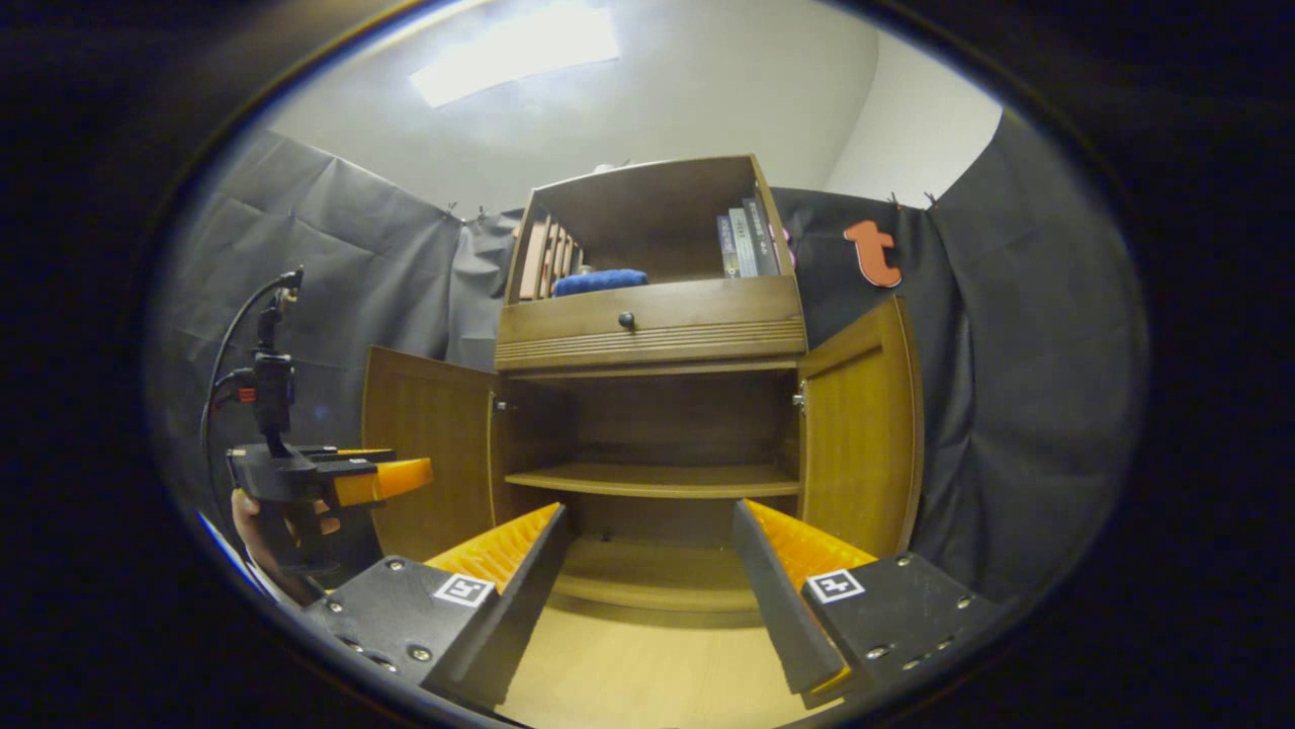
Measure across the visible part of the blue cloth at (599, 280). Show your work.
True size ≈ 18.5 cm
Endpoints: (555, 287), (646, 274)
Apparent size = sqrt((646 - 555)^2 + (287 - 274)^2) = 92 px
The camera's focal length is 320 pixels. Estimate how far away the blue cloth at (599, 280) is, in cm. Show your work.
Distance = focal length * true size / apparent size = 320 * 18.5 / 92 = 64.3 cm
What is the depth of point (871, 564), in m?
0.07
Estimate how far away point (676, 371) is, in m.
0.52
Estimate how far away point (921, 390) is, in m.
0.18
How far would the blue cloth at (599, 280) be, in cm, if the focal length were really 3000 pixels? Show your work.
Distance = focal length * true size / apparent size = 3000 * 18.5 / 92 = 603.3 cm
